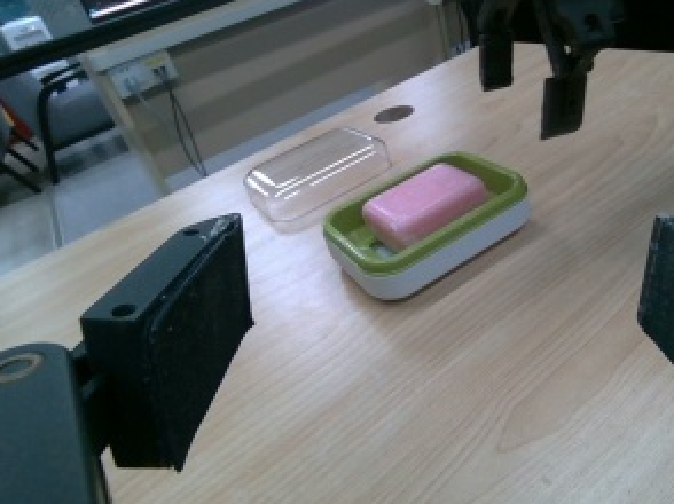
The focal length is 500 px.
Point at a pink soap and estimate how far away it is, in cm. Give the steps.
Position in the image: (425, 200)
Edge pixels: (374, 231), (473, 175)
Span in the image = √((473 − 374)² + (231 − 175)²) = 114 px
Actual span ≈ 8.0 cm
Distance from the camera = focal length × actual span ÷ span in the image = 500 × 8.0 ÷ 114 = 35.1 cm
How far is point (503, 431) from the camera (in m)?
0.23
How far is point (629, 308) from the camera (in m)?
0.27
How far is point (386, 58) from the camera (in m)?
1.67
